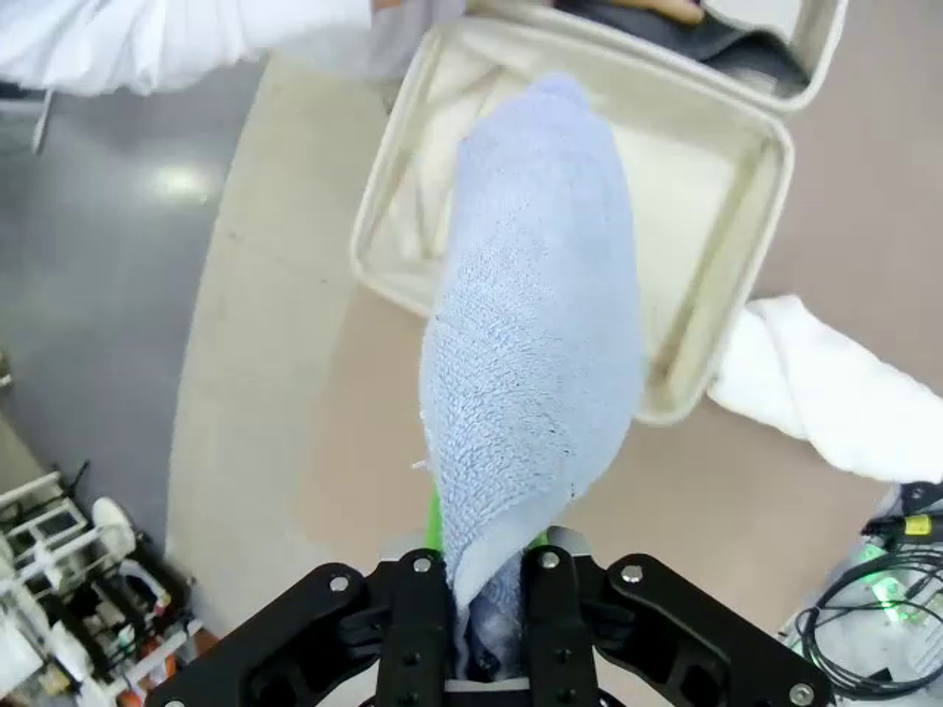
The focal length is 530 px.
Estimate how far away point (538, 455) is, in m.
0.121
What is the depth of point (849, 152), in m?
0.365
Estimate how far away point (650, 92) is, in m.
0.330
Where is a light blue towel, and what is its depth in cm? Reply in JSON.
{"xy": [534, 355], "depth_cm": 13.4}
